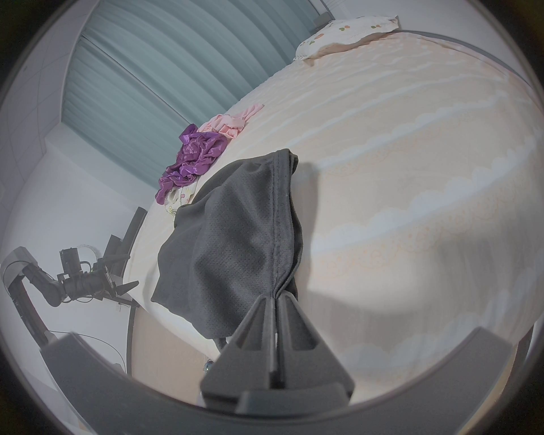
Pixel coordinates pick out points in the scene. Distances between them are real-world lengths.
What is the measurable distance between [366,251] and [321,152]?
0.114 meters

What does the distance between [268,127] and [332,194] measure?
9.37 inches

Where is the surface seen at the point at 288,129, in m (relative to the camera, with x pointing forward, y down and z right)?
(0.219, -0.146, 0.027)

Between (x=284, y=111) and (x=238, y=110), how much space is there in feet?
1.795

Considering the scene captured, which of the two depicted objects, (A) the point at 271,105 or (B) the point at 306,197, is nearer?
(B) the point at 306,197

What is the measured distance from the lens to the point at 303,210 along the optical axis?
127 mm

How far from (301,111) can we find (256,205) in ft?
0.730

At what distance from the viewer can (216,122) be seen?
15.25 inches

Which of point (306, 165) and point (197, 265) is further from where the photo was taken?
point (306, 165)

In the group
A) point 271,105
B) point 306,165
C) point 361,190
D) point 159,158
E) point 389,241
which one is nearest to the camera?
point 389,241

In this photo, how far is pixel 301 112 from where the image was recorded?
0.732 ft

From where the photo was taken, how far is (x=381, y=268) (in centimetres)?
7.2

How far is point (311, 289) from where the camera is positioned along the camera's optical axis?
0.091m

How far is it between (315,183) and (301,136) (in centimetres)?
9.6

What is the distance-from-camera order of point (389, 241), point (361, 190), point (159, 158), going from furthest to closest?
point (159, 158) → point (361, 190) → point (389, 241)

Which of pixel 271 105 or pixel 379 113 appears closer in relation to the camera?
pixel 379 113

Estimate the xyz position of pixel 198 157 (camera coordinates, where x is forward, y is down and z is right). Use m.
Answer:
(0.413, -0.191, -0.229)

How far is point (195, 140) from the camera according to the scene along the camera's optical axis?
0.400m

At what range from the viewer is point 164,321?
191 millimetres

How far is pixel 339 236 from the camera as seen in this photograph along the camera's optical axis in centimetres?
9.7

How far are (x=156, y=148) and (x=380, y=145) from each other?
8.062 feet

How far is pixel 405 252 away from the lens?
0.219ft

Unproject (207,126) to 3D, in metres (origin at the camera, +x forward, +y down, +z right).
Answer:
(0.425, -0.310, -0.216)
